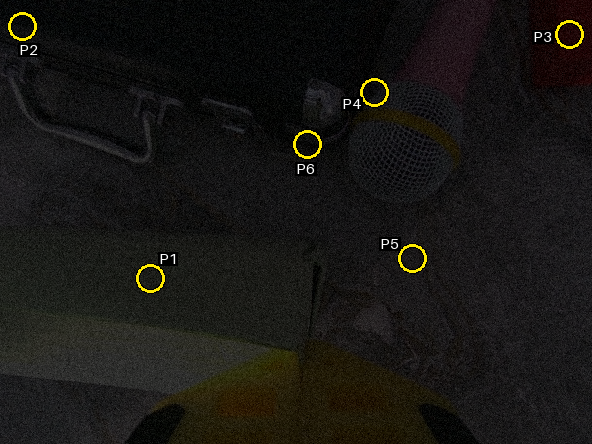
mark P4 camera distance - 21 cm
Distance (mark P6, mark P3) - 13 cm
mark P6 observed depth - 20 cm
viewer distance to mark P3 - 17 cm
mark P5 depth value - 20 cm
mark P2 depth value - 18 cm
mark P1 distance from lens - 9 cm
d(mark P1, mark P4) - 17 cm
